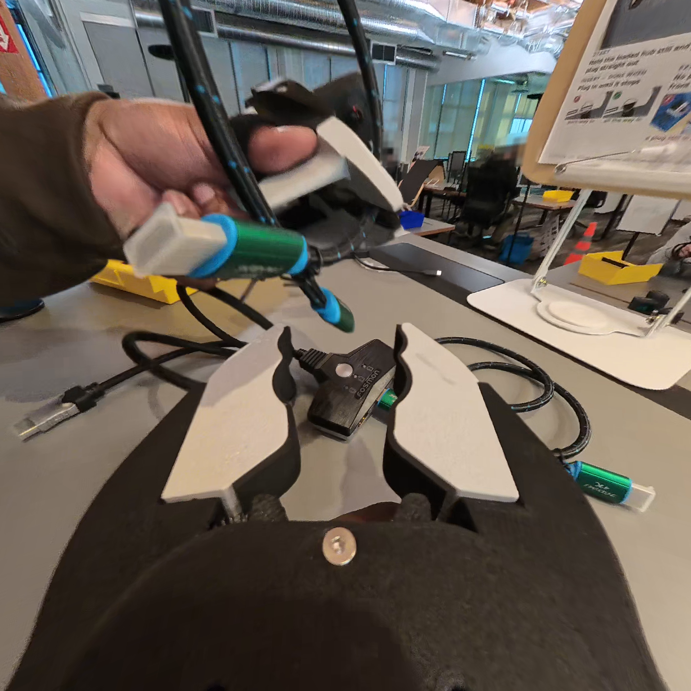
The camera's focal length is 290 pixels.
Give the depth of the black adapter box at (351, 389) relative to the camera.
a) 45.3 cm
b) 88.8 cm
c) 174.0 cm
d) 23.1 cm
d
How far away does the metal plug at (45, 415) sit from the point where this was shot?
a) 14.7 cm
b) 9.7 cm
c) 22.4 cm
c
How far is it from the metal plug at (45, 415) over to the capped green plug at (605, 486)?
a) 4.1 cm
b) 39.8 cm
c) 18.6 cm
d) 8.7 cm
b
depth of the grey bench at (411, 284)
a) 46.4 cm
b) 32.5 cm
a
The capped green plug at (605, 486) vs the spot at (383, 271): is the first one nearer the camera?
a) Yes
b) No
a
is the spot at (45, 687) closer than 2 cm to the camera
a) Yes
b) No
b
